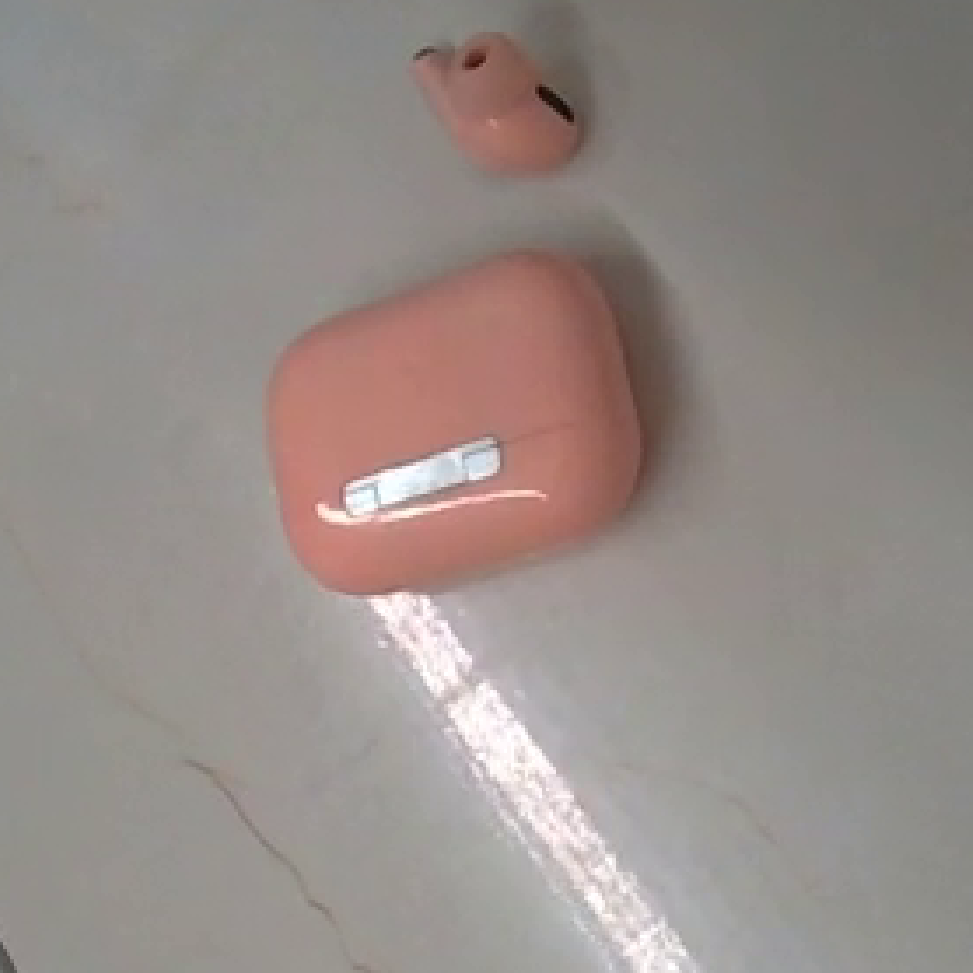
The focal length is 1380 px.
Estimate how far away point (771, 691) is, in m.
0.20
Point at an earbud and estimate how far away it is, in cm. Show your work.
Pixel: (512, 124)
Edges: (450, 50), (551, 171)
Apparent size = sqrt((551 - 450)^2 + (171 - 50)^2) = 158 px
True size ≈ 2.3 cm
Depth = focal length * true size / apparent size = 1380 * 2.3 / 158 = 20.1 cm
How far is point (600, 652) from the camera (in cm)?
21.4
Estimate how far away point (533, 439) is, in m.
0.20
